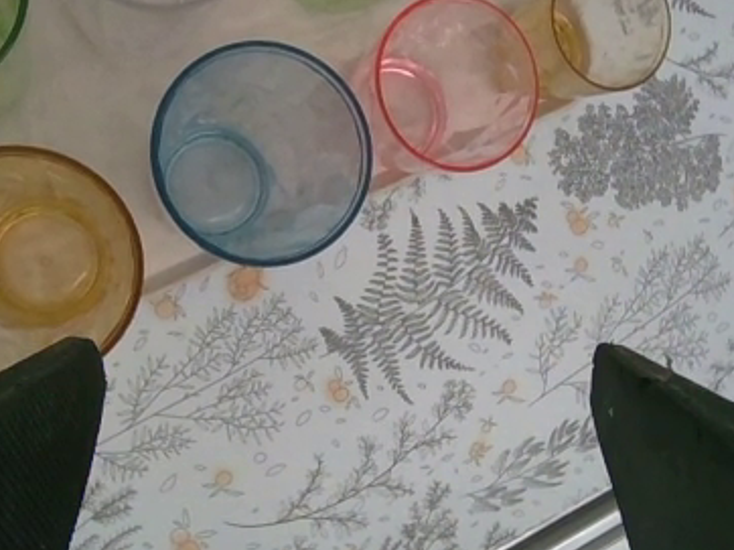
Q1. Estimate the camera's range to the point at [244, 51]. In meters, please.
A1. about 0.290 m

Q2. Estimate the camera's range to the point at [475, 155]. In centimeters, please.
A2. about 40.1 cm

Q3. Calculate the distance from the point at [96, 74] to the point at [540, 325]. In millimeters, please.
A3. about 295 mm

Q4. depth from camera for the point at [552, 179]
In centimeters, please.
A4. about 49.3 cm

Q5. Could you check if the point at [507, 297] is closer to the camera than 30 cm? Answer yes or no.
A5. no

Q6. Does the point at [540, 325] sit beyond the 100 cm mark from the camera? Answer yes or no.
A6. no

